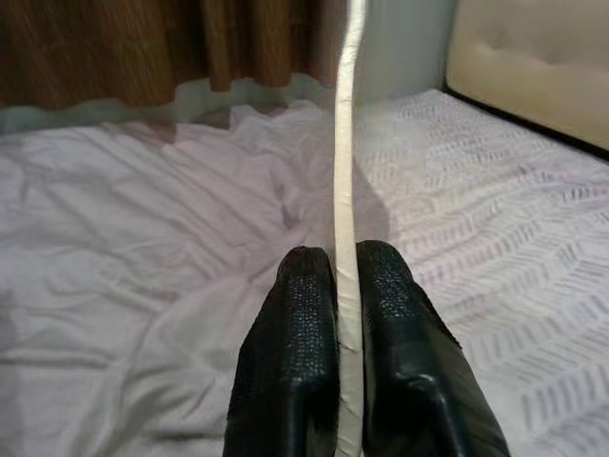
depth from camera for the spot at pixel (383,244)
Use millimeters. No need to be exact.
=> ~83 mm
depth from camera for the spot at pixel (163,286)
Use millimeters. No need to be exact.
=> ~487 mm
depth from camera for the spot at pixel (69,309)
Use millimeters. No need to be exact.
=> ~464 mm
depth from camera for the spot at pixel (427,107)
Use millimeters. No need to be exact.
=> ~1039 mm
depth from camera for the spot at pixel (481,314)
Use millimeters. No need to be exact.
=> ~479 mm
